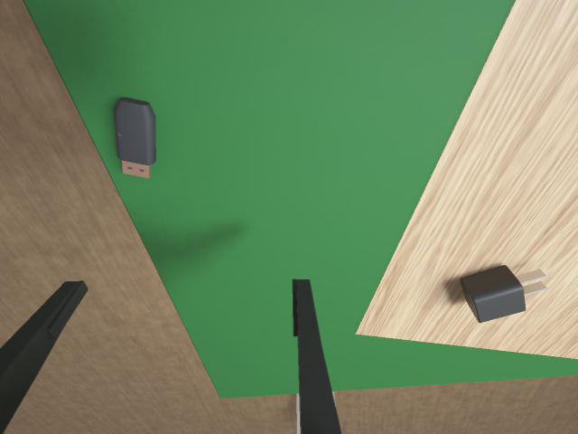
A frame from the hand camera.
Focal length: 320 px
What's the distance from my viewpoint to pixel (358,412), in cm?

230.9 centimeters

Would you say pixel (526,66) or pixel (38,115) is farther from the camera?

pixel (38,115)

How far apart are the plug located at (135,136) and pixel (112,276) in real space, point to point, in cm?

160.6 centimeters

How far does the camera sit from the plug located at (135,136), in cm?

16.0 centimeters

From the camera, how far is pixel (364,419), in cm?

237.3 centimeters

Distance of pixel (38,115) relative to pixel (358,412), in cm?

253.3 centimeters

